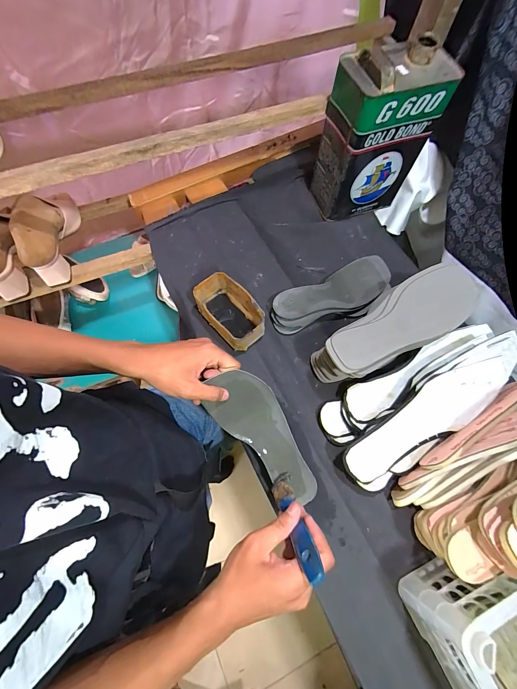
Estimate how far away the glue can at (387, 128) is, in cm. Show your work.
Edges: (407, 45), (319, 208)
Real size ≈ 34.5 cm
Size in the image = √((407 − 319)² + (208 − 45)²) = 185 px
Focal length ≈ 300 px
Distance from the camera = focal length × real size / size in the image = 300 × 34.5 / 185 = 55.9 cm
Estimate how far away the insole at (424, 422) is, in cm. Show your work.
Edges: (351, 477), (502, 361)
Real size ≈ 27.8 cm
Size in the image = √((502 − 351)² + (477 − 361)²) = 190 px
Distance from the camera = focal length × real size / size in the image = 300 × 27.8 / 190 = 43.9 cm
